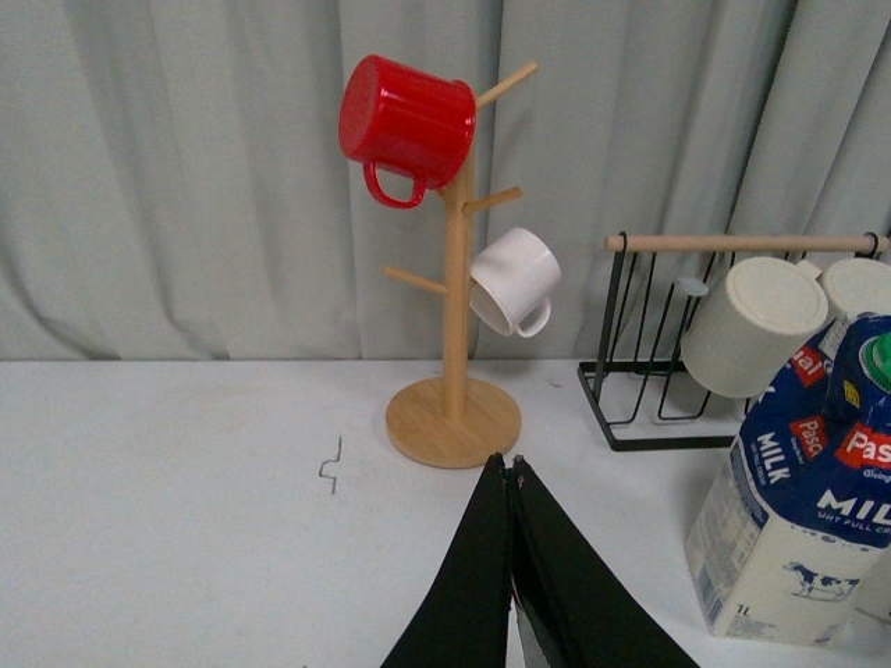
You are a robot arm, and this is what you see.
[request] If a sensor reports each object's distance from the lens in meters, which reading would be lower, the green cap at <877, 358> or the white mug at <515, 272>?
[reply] The green cap.
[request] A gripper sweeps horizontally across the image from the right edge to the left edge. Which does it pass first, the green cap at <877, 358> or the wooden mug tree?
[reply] The green cap.
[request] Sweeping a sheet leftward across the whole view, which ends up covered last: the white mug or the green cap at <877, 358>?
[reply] The white mug.
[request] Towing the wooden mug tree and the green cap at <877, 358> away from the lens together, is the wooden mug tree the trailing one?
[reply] No.
